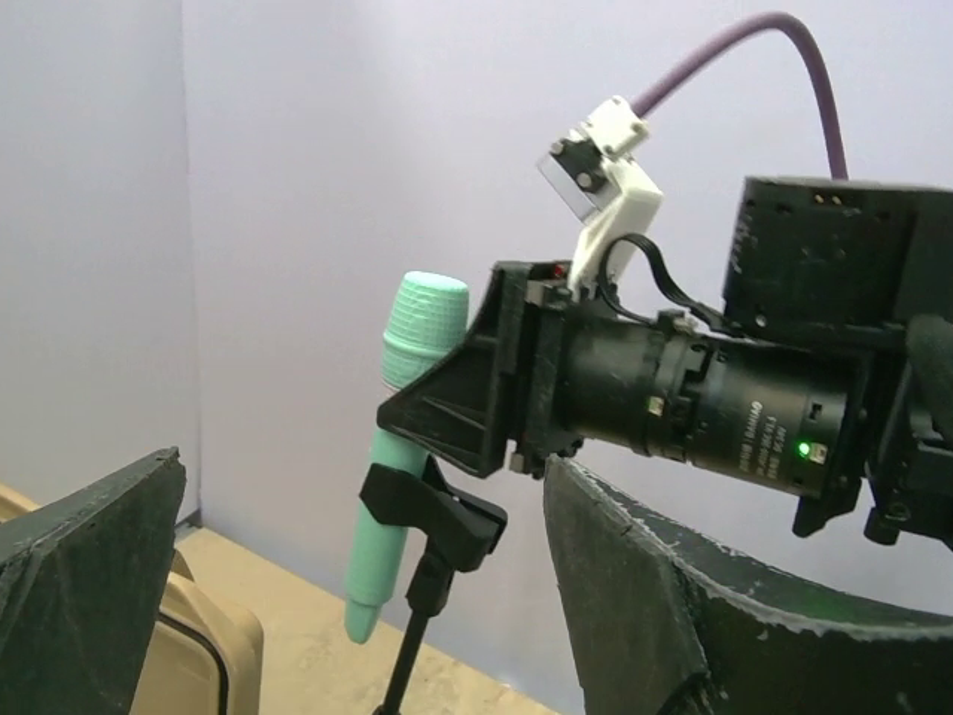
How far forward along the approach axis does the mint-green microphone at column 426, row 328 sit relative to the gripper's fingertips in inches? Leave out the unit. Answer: 6.2
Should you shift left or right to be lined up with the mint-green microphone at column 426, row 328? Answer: right
